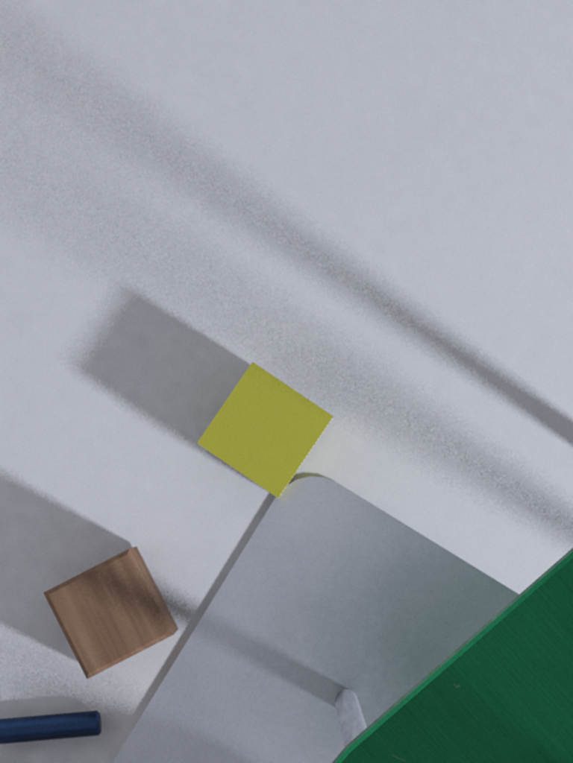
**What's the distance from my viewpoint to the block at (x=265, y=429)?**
Looks like 65.3 cm.

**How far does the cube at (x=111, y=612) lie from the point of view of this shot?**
It's 64.3 cm away.

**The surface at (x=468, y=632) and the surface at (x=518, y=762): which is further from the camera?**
Farther: the surface at (x=468, y=632)

